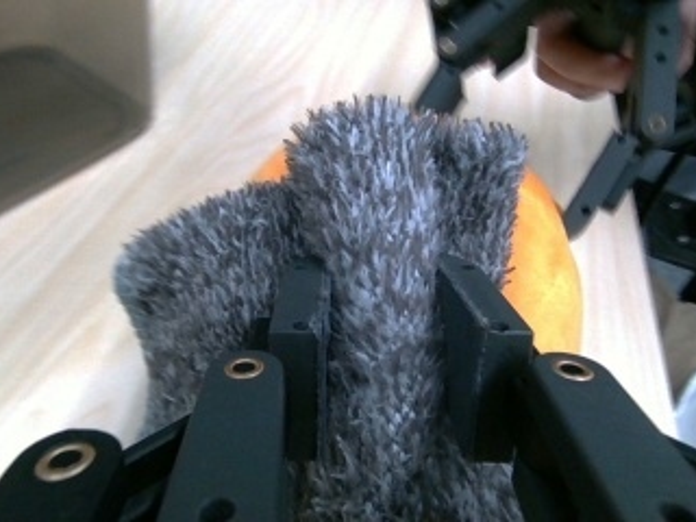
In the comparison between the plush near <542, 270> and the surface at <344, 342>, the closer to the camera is the surface at <344, 342>.
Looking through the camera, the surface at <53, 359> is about 184mm away.
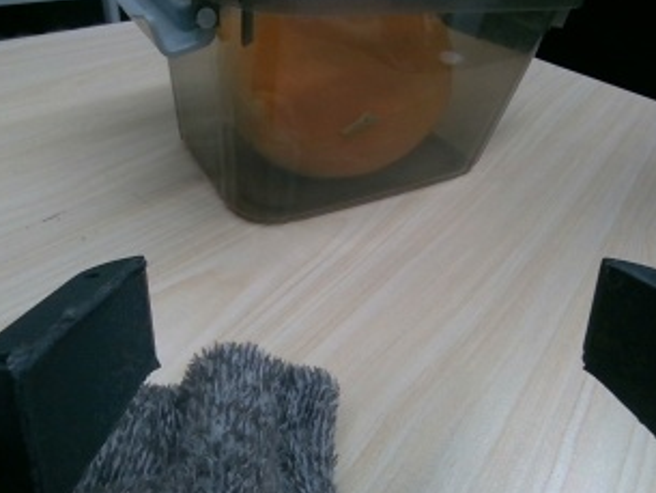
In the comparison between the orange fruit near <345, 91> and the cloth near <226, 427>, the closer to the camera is the cloth.
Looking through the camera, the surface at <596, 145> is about 413mm away.
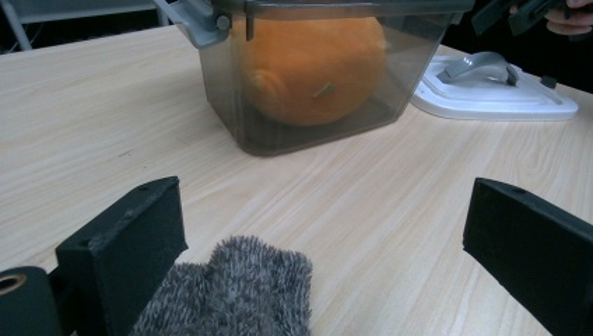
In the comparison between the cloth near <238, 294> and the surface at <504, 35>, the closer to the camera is the cloth near <238, 294>.
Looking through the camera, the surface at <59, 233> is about 191mm away.
